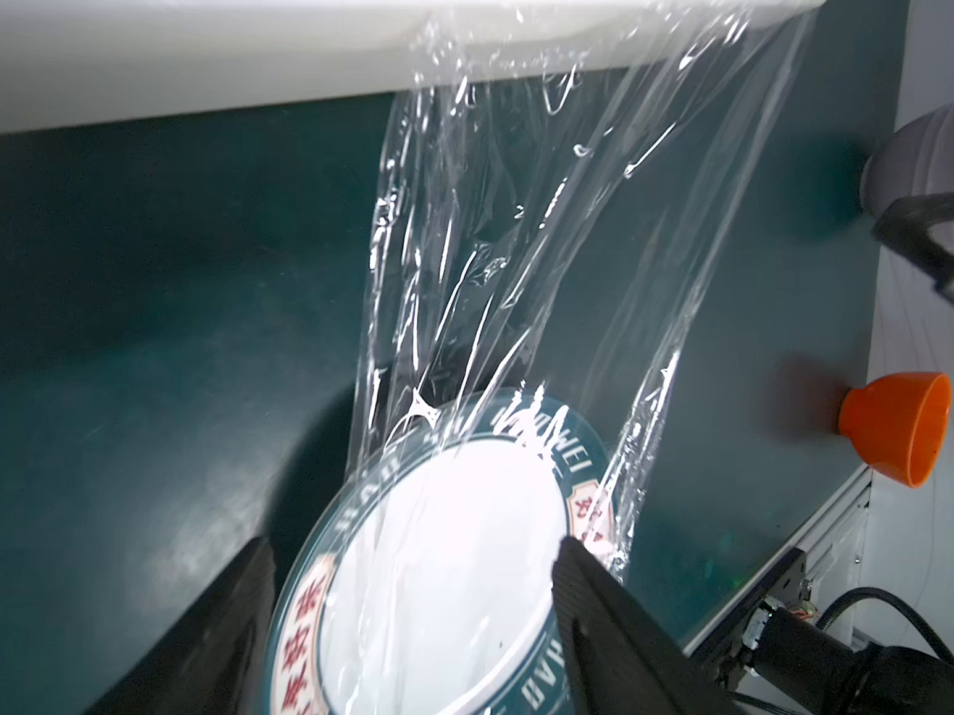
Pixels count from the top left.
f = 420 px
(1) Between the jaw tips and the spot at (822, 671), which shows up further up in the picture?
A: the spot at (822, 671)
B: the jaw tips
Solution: B
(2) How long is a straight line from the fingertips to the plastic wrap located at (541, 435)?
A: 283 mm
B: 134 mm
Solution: B
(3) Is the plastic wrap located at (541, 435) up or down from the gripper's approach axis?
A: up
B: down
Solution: B
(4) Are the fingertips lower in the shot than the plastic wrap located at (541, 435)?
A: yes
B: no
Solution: A
